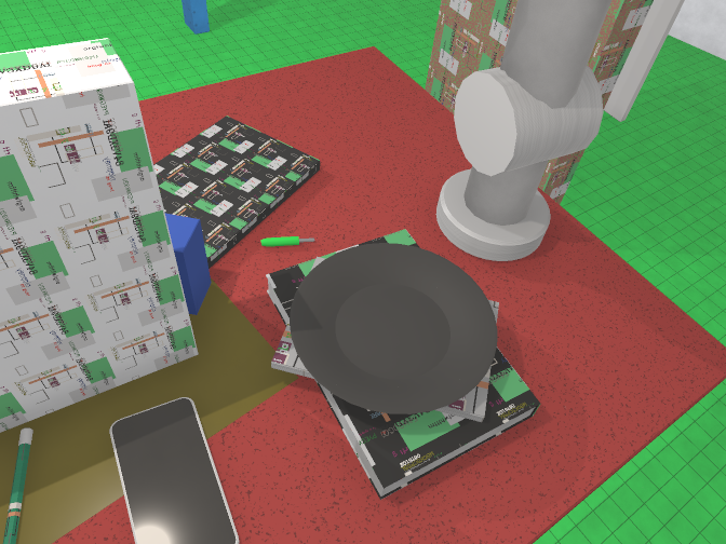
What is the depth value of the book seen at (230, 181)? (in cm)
71.3 centimetres

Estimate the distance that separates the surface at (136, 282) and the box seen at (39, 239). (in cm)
8.4 centimetres

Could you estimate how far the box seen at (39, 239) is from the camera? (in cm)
39.4 centimetres

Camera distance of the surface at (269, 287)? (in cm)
61.9 centimetres

